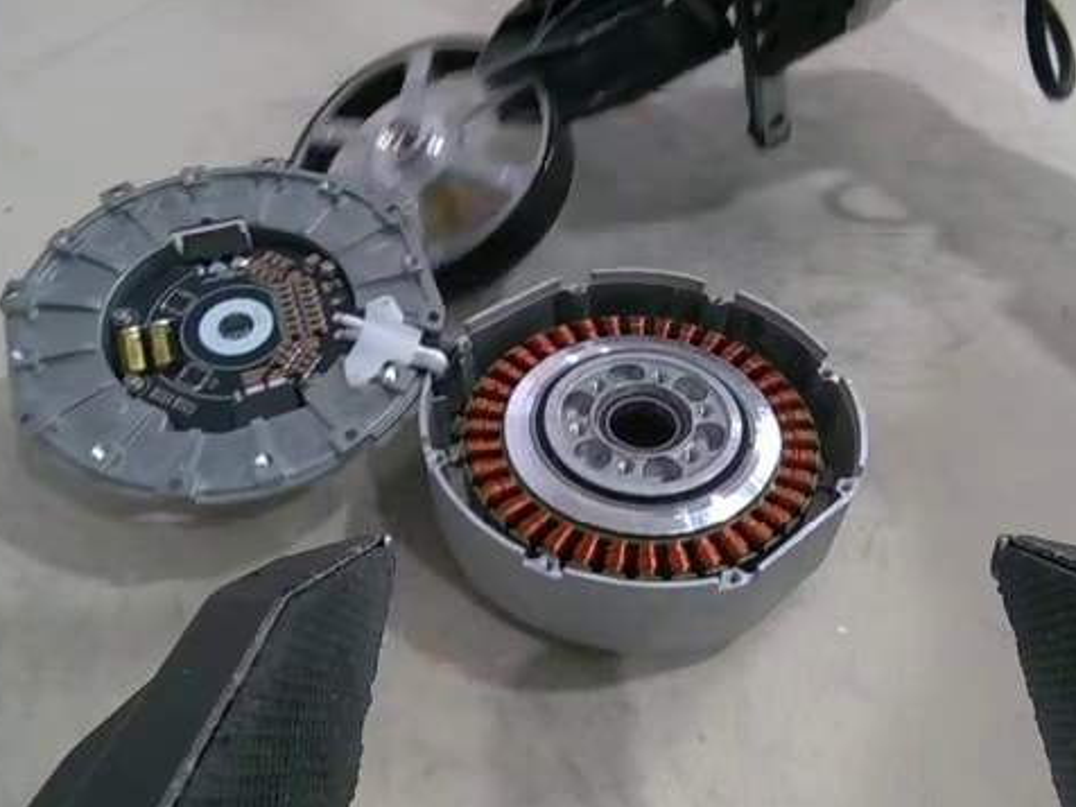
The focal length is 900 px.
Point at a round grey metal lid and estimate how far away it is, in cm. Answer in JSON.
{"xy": [172, 340], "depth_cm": 19.0}
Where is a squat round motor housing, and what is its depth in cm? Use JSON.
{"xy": [645, 441], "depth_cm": 19.8}
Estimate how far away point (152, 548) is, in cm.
19.5
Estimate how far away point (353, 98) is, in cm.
26.6
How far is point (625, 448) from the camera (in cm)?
18.9
